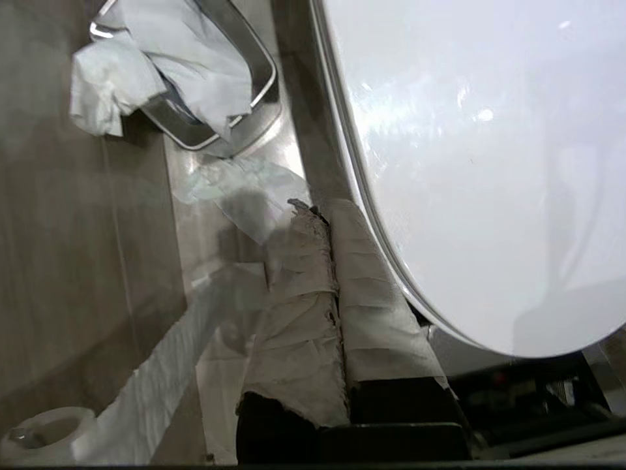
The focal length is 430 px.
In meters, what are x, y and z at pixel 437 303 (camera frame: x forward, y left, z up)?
(0.450, -0.129, -0.071)

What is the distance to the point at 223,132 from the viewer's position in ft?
1.850

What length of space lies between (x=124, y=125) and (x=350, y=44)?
0.410 metres

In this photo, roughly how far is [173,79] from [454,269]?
436 millimetres

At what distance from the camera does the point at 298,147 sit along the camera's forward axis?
88.5 centimetres

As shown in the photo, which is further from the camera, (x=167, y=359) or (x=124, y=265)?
(x=124, y=265)

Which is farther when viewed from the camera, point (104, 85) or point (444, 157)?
point (104, 85)

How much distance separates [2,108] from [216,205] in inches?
20.16

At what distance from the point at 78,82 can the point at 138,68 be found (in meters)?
0.078

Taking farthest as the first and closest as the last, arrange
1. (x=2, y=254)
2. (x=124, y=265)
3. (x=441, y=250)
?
(x=124, y=265) > (x=441, y=250) > (x=2, y=254)

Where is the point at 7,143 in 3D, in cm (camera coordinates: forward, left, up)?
(37.6, 28.4, 8.5)

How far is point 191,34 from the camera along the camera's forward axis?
558 mm

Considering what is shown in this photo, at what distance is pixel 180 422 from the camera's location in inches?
31.55

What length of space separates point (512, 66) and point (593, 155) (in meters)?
0.121

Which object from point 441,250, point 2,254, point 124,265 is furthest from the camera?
point 124,265

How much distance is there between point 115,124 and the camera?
1.818ft

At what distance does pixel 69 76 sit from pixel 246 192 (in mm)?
415

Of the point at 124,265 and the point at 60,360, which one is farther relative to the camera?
the point at 124,265

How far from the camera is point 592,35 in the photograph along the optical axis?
426mm

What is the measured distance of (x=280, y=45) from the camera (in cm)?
86.5

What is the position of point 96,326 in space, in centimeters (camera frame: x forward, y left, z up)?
(51.1, 27.0, -11.4)

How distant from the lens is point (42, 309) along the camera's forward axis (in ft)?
1.326

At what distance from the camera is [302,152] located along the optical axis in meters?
0.885
